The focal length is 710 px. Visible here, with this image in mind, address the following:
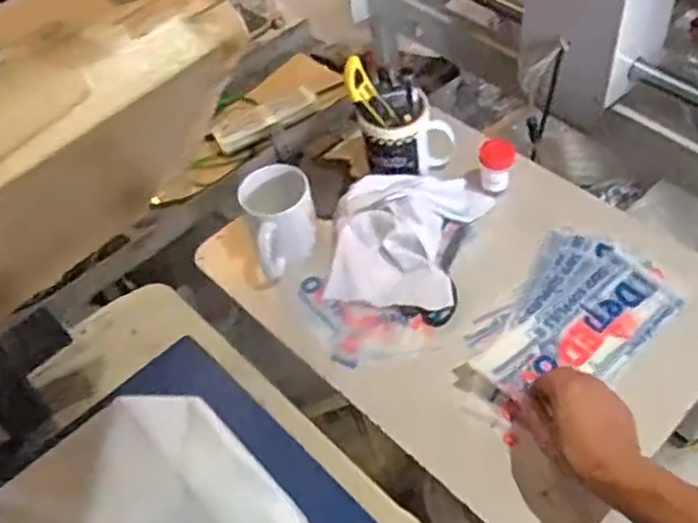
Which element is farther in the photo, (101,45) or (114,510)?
(114,510)

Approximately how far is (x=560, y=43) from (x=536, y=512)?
635mm

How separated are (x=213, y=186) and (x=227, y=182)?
20mm

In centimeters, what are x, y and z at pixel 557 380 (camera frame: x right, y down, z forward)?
(18.3, 10.5, 61.9)

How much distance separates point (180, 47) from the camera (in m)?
0.205

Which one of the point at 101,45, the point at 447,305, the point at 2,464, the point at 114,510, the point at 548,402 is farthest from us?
the point at 447,305

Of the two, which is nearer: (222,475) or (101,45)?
(101,45)

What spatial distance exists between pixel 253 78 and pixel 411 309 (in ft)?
1.636

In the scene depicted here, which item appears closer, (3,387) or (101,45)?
(101,45)

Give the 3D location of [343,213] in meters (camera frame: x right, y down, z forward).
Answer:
(-0.006, -0.057, 0.851)

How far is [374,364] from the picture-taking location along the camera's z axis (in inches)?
29.38

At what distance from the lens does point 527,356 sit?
719 mm

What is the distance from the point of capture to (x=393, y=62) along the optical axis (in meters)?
1.397

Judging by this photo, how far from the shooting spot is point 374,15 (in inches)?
52.85

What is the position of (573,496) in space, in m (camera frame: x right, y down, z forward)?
(0.199, 0.208, 0.625)

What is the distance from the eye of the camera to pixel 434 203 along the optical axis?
2.836 feet

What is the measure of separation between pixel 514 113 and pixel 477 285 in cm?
84.8

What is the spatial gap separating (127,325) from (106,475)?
28.1cm

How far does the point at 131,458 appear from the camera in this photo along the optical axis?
0.576 meters

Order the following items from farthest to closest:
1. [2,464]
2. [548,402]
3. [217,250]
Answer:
1. [217,250]
2. [2,464]
3. [548,402]

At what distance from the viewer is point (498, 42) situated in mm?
1185

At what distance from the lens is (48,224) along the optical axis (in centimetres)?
86.6

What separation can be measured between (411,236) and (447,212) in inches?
2.93
